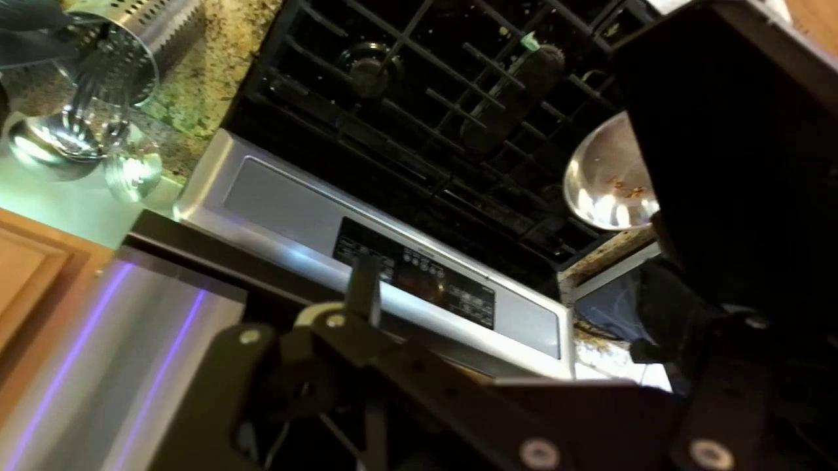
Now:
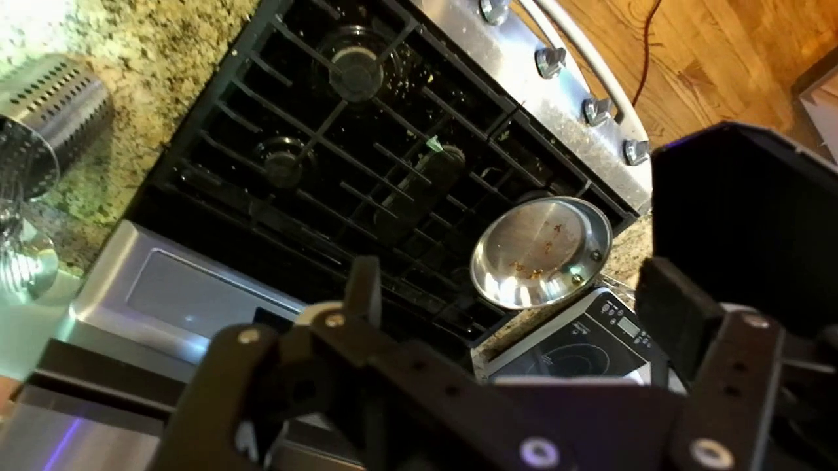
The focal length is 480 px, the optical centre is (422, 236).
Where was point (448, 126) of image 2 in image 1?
[546, 21]
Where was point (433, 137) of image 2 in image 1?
[530, 34]
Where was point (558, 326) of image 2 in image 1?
[655, 251]
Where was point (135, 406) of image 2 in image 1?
[227, 278]
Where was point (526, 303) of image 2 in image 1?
[624, 224]
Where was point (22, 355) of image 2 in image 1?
hidden
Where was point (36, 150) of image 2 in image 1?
[139, 60]
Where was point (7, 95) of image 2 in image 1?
[108, 0]
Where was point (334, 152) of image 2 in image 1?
[422, 55]
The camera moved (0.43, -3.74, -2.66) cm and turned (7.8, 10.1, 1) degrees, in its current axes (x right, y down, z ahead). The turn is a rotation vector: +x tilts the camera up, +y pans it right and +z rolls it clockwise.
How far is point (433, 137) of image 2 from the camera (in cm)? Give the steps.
Match in image 1: (530, 34)
Lens distortion: small
With the camera's turn undone = (530, 34) rotated by (-7.8, -10.1, -1) degrees = (438, 110)
Shift in y = 110 - 137 = -27 px
Pixels from centre = 110 - 236 = -126 px
Depth = (focal length * move down - pixels from centre * move ahead) / shift = (480 * (-3.74) - (-126) * (-2.66)) / (-27) = (-1795.2 - 335.16) / (-27) = -2130.36 / (-27) = 78.9 cm
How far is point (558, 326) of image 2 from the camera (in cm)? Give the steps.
Match in image 1: (655, 251)
Lens distortion: small
With the camera's turn undone = (655, 251) rotated by (-7.8, -10.1, -1) degrees = (561, 311)
Shift in y = 311 - 326 = -15 px
Pixels from centre = 311 - 236 = 75 px
Depth = (focal length * move down - pixels from centre * move ahead) / shift = (480 * (-3.74) - 75 * (-2.66)) / (-15) = (-1795.2 - (-199.5)) / (-15) = -1595.7 / (-15) = 106.4 cm
